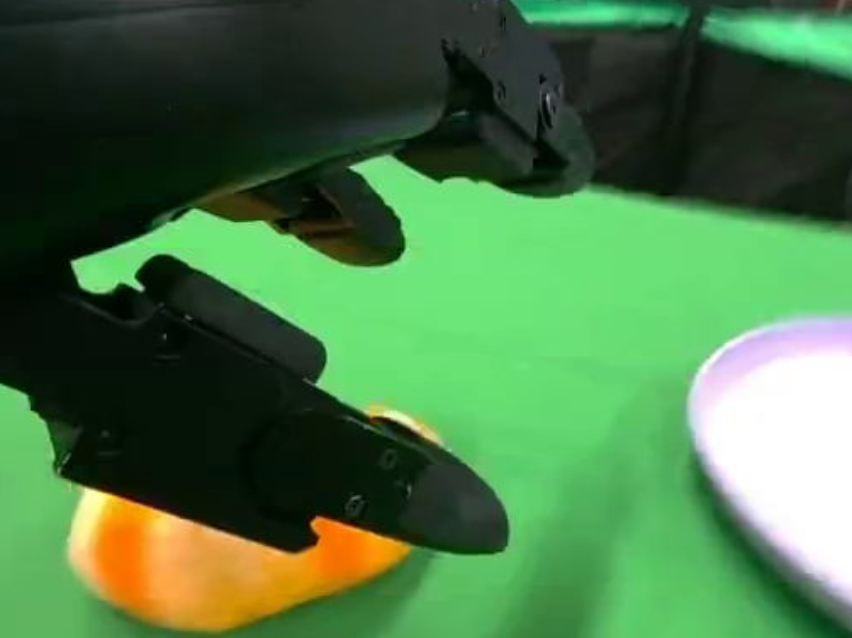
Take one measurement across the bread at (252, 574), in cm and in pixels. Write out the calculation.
Physical size ≈ 7.5 cm
Edge pixels: (69, 552), (352, 587)
Apparent size = sqrt((352 - 69)^2 + (587 - 552)^2) = 285 px
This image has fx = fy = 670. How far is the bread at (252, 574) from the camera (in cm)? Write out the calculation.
Depth = focal length * physical size / apparent size = 670 * 7.5 / 285 = 17.6 cm
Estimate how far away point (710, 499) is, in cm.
22.7
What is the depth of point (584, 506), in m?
0.22
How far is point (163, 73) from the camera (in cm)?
6.1
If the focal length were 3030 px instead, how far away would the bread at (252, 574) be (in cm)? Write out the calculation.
Depth = focal length * physical size / apparent size = 3030 * 7.5 / 285 = 79.7 cm
